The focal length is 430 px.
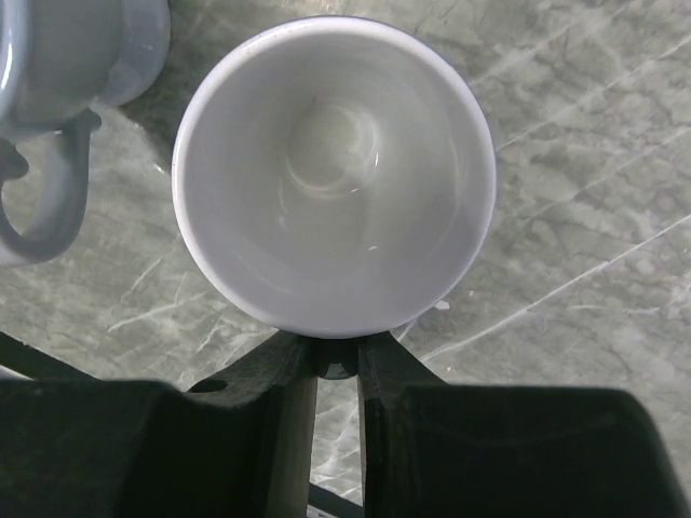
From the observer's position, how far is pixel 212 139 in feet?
0.301

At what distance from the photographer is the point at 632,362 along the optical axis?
0.221 meters

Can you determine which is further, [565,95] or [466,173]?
[565,95]

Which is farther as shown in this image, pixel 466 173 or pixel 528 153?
pixel 528 153

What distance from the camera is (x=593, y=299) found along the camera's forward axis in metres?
0.206

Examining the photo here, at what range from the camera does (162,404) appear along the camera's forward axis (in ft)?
0.117

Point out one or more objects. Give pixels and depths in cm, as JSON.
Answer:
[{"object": "mug", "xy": [334, 173], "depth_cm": 16.6}]

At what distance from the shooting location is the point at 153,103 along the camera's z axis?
0.167 meters

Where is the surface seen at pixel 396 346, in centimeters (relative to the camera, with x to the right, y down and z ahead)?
(1.0, 2.1, 9.8)

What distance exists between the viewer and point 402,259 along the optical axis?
11.2 centimetres

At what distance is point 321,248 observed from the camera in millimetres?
127

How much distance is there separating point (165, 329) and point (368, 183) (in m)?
0.124

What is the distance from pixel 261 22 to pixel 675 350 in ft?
0.827

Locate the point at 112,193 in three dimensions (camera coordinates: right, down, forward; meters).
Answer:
(-0.103, -0.027, 0.180)

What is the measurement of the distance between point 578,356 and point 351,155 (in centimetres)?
15.9

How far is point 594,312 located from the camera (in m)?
0.209

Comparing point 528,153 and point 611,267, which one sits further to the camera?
point 611,267

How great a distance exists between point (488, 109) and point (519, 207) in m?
0.045
